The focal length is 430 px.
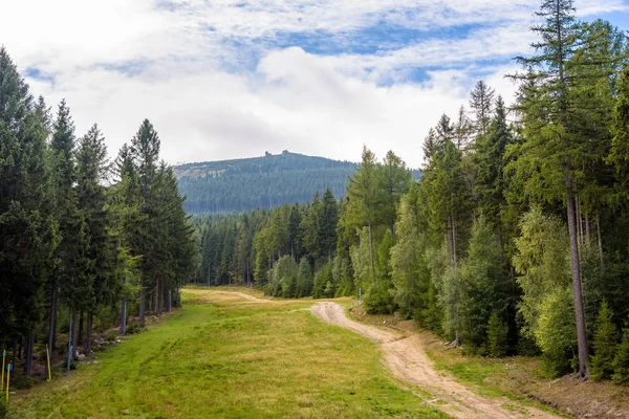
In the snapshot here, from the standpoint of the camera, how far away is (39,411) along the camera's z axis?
1661cm

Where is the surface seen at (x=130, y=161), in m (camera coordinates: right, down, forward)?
(-18.41, -4.77, 43.31)

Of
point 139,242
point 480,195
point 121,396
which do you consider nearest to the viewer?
point 121,396

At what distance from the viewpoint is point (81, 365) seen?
25.8m

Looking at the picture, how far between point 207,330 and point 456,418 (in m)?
27.1

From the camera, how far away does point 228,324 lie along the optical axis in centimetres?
4238

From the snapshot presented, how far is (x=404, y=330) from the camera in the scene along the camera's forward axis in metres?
39.1

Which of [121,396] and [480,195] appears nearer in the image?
[121,396]

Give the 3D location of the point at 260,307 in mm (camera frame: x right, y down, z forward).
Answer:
(-7205, 13080, 57750)

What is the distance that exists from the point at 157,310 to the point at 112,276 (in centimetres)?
2343

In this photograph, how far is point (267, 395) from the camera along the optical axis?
64.3ft

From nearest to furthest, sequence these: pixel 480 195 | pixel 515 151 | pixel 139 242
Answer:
pixel 515 151, pixel 480 195, pixel 139 242

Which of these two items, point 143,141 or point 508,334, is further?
point 143,141

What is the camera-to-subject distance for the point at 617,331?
19.2 meters

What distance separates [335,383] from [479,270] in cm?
1357

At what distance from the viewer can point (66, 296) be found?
83.4 ft

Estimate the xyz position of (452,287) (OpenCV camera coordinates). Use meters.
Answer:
(9.80, 5.55, 30.75)

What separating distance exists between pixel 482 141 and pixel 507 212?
22.1 feet

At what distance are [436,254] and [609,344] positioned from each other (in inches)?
690

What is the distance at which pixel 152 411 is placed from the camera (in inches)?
664

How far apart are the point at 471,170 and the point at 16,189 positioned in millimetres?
29416

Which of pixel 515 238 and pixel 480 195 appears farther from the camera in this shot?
pixel 480 195

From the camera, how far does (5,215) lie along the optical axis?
18844 mm
